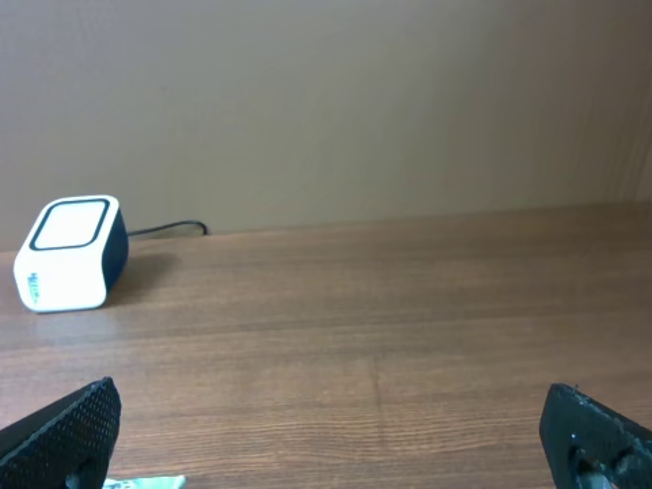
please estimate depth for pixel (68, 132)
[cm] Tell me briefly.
Pixel (68, 132) sits about 55.7 centimetres away.

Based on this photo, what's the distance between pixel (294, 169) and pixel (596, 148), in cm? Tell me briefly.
Close to 43.7 centimetres.

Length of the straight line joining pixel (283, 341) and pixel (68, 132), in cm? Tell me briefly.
approx 39.9 centimetres

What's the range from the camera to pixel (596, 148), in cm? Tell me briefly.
Somewhere near 62.7 centimetres.

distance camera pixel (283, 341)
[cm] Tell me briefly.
It's 40.5 centimetres away.

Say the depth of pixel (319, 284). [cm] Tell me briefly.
Approximately 49.1 centimetres.

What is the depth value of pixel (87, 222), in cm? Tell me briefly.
Around 49.0 centimetres.

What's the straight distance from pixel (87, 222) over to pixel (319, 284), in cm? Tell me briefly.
Straight line: 26.7 centimetres.

